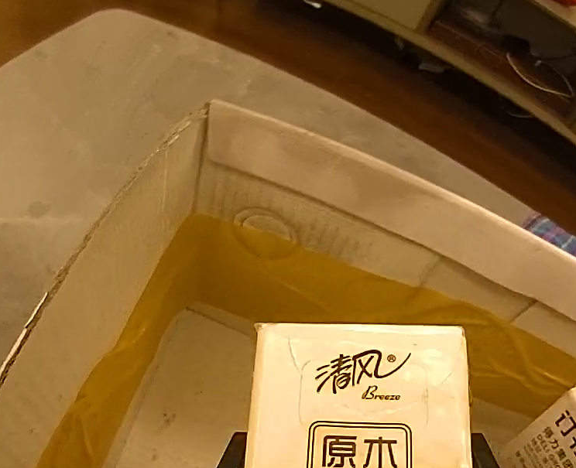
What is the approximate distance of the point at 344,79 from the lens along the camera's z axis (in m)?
1.30

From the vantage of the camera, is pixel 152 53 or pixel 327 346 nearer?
pixel 327 346

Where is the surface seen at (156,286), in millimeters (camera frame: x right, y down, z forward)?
(-47, 18, 167)

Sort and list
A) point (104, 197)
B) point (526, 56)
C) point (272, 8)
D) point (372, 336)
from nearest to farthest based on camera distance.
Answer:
1. point (372, 336)
2. point (104, 197)
3. point (526, 56)
4. point (272, 8)

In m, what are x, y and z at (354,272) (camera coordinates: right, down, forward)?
(0.024, 0.014, 0.172)

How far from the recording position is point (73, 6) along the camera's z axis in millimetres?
1304

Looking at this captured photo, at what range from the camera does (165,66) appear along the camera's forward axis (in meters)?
0.36

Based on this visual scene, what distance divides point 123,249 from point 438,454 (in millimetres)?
95

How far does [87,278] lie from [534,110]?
133.6 centimetres

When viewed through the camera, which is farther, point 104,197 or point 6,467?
point 104,197

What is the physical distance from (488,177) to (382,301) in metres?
1.13

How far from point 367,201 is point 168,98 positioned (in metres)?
0.24

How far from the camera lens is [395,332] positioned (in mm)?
111

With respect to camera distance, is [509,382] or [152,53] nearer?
[509,382]

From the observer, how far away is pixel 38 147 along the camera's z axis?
27.9 cm

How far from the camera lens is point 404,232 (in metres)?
0.15

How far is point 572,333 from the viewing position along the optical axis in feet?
0.52

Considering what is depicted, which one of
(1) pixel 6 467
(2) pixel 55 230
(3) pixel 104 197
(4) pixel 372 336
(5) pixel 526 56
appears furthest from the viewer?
(5) pixel 526 56

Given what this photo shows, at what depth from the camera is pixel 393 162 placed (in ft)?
1.14

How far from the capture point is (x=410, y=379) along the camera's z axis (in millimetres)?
102

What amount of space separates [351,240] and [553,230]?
0.25 m

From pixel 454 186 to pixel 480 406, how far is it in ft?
0.61

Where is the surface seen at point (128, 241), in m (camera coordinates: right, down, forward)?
(-0.044, 0.001, 0.127)
